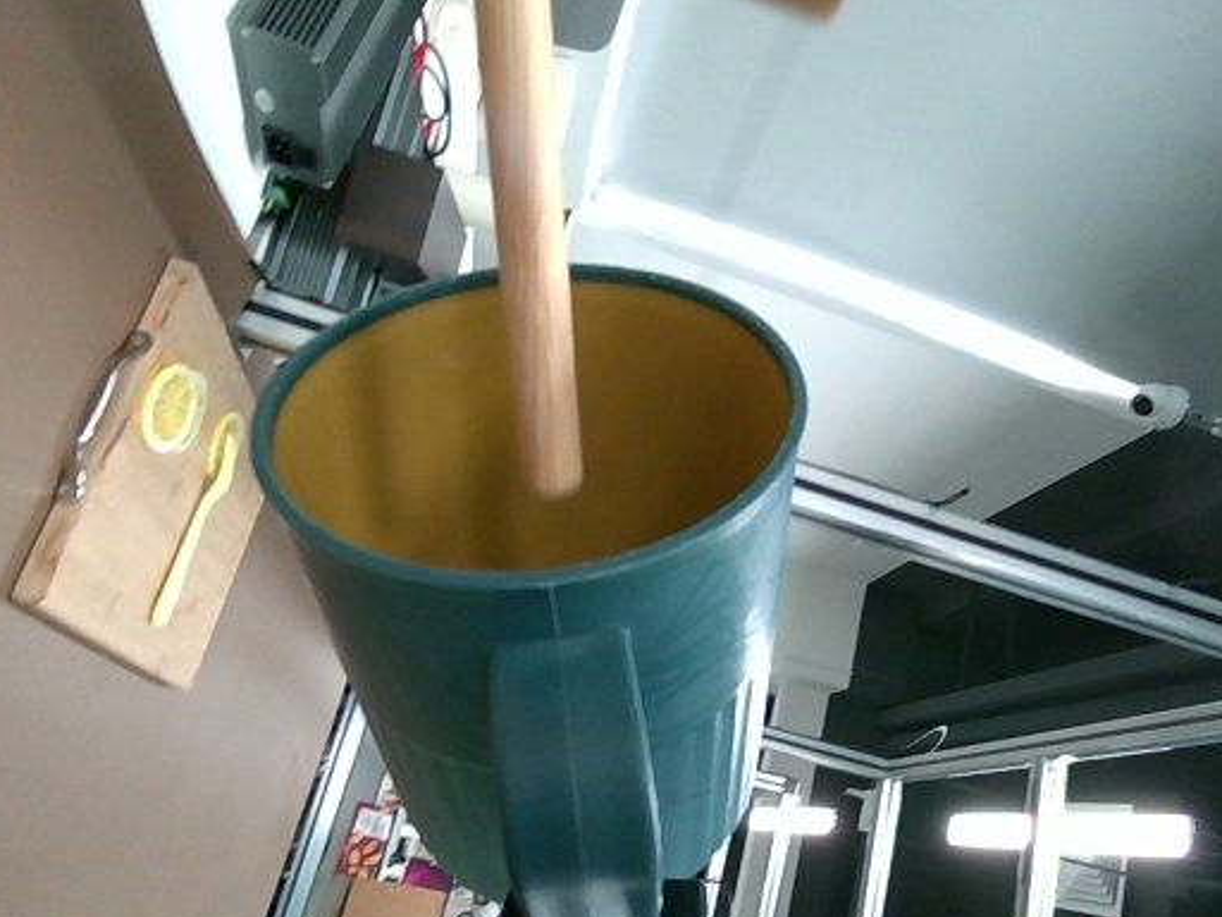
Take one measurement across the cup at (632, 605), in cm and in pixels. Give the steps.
Physical span ≈ 6.6 cm
Edge pixels: (370, 722), (784, 538)
Span in the image = √((784 − 370)² + (722 − 538)²) = 453 px
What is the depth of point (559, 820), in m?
0.104
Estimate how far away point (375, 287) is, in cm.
83.9
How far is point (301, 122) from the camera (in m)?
0.648
